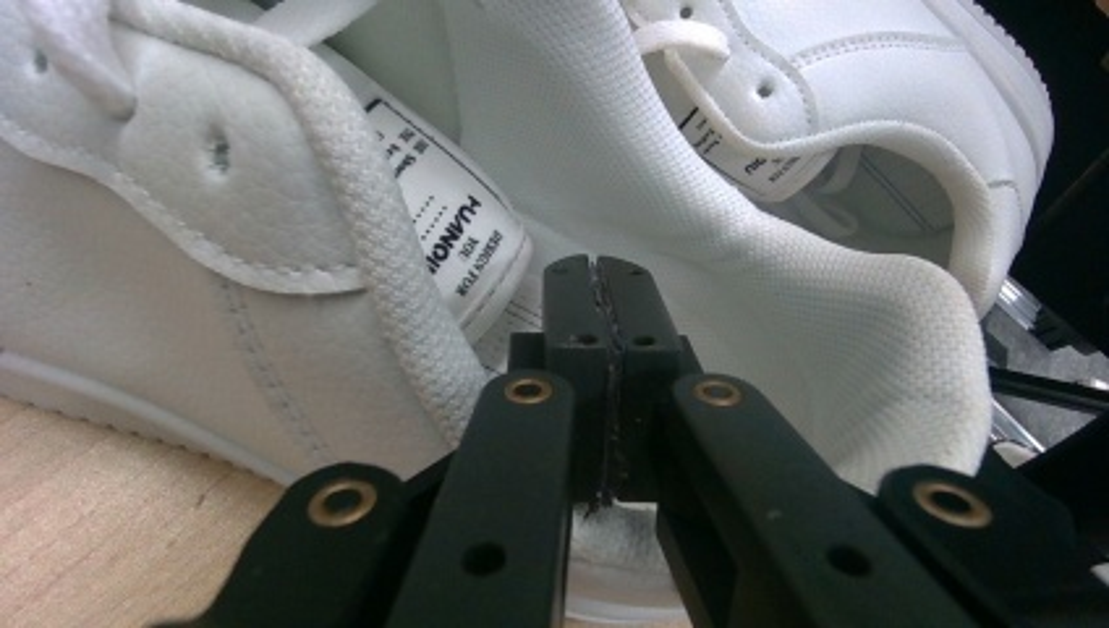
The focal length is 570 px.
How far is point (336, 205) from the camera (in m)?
0.085
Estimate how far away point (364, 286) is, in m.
0.088
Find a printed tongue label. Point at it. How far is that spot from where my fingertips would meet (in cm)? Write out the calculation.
Where the fingertips would meet: at (579, 289), depth: about 10.8 cm
Printed tongue label: at (472, 252), depth: about 12.9 cm
Forward = object depth - fingertip depth = 12.9 - 10.8 = 2.1 cm
Right of the fingertips: about -2.3 cm
Down from the fingertips: about -0.9 cm
Total distance = sqrt(forward^2 + right^2 + down^2) = sqrt(2.1^2 + (-2.3)^2 + (-0.9)^2) = 3.2 cm
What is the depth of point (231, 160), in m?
0.083
